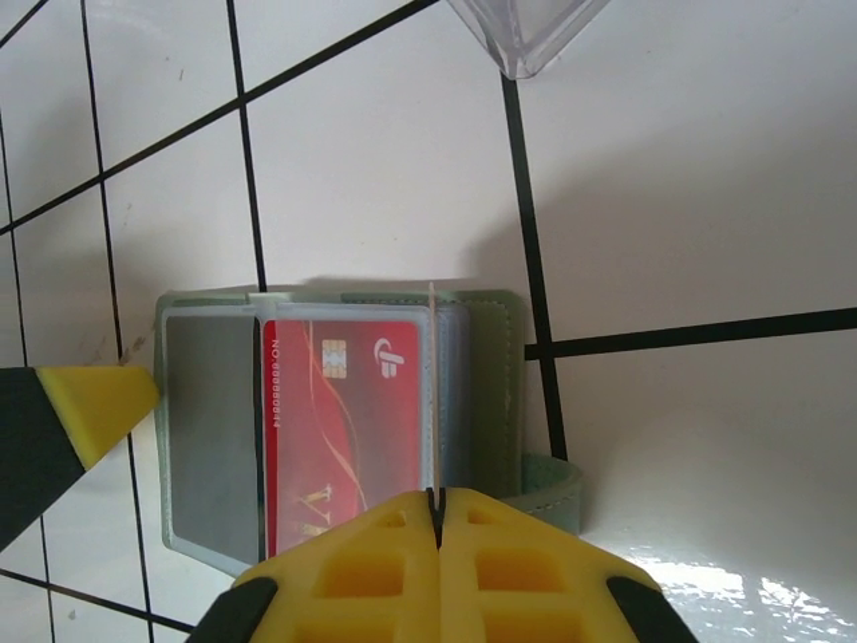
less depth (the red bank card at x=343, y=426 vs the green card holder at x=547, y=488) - The green card holder.
